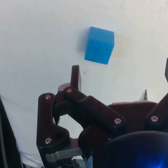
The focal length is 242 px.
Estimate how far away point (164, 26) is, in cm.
47.2
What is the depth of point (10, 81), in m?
0.589
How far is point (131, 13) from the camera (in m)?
0.458
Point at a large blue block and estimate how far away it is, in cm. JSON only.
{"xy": [99, 45], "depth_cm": 45.7}
